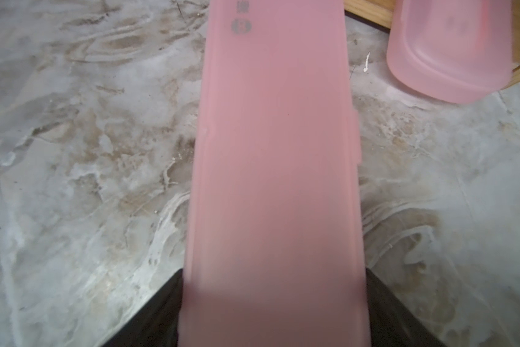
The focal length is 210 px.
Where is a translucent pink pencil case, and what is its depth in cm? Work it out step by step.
Pixel: (449, 47)
Edge pixels: (389, 41), (511, 41)
Apparent size = 511 - 389 = 122 px
Physical size ≈ 8.1 cm
Depth = focal length × physical size / apparent size = 210 × 8.1 / 122 = 13.9 cm
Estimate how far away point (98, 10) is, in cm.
15.5
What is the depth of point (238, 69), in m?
0.103
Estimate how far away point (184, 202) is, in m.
0.129
